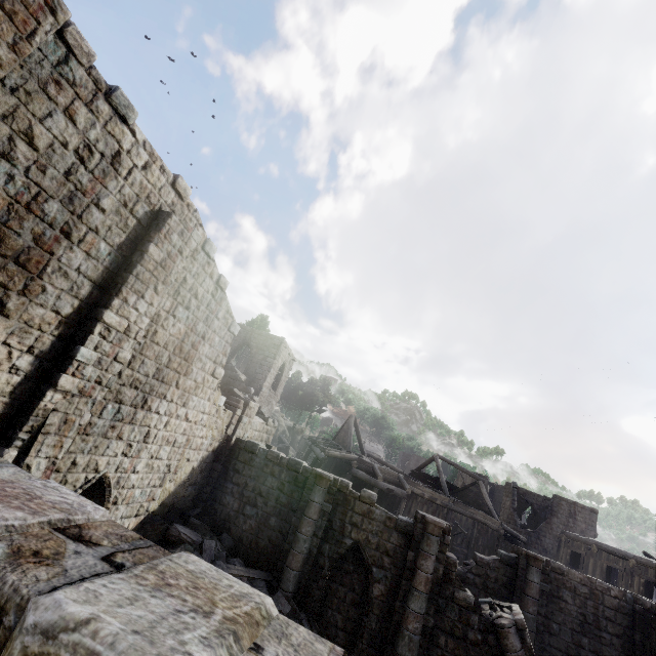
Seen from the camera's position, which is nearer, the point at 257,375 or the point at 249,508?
the point at 249,508

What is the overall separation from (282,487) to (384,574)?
518cm

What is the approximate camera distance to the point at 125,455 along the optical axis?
9.95m

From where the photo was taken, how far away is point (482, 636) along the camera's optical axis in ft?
37.5

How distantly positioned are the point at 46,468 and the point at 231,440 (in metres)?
8.63

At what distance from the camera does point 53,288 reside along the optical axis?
6.90 metres

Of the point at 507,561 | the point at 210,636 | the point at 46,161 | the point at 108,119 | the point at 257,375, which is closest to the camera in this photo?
the point at 210,636

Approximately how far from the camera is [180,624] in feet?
3.81

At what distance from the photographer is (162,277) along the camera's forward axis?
8.98m

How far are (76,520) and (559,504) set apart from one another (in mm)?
41884

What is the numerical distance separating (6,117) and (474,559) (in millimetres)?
22805

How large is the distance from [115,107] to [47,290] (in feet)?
13.6

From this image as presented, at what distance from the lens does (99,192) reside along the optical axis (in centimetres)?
725

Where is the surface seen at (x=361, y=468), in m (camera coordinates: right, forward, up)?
(2.70, 26.56, -11.41)

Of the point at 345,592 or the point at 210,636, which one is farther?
the point at 345,592

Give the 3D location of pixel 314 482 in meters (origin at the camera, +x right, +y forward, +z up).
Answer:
(-0.59, 14.08, -6.62)

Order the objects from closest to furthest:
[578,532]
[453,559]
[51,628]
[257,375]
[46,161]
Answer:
[51,628] < [46,161] < [453,559] < [257,375] < [578,532]

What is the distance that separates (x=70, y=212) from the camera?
22.3 ft

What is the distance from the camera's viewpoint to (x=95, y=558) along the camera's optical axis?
4.81 feet

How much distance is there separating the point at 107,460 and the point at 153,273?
218 inches

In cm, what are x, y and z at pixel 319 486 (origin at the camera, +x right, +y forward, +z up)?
(-36, 1373, -663)

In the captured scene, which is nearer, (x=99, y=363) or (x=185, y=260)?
(x=99, y=363)

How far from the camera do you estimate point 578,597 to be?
15.1m
